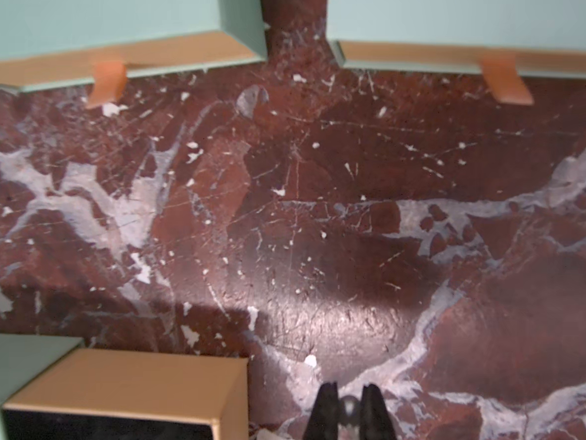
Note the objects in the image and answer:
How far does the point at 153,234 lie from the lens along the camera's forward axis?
0.467ft

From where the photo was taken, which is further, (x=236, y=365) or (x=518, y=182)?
(x=236, y=365)

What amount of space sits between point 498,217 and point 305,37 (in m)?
0.090

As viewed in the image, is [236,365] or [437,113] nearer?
[437,113]

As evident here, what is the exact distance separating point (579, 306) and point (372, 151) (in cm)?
9.5

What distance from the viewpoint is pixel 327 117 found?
11.7 centimetres

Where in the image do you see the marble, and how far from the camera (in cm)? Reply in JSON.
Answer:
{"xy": [333, 316], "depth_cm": 13.4}

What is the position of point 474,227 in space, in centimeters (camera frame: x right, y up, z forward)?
(6.7, -0.3, 11.3)

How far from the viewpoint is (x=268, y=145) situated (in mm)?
124

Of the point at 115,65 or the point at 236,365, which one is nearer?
the point at 115,65

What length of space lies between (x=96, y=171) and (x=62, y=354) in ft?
0.228

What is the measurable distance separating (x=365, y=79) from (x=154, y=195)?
0.089 m

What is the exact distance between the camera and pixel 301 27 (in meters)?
0.111

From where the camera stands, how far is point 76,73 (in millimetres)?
117

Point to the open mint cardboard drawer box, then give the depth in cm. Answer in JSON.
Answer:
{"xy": [128, 375], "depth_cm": 14.0}

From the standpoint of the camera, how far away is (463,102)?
0.345 feet

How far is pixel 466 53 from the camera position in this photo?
0.259ft

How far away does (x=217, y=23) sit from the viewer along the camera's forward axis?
0.082m

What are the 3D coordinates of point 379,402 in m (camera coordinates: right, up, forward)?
(0.022, -0.043, 0.083)
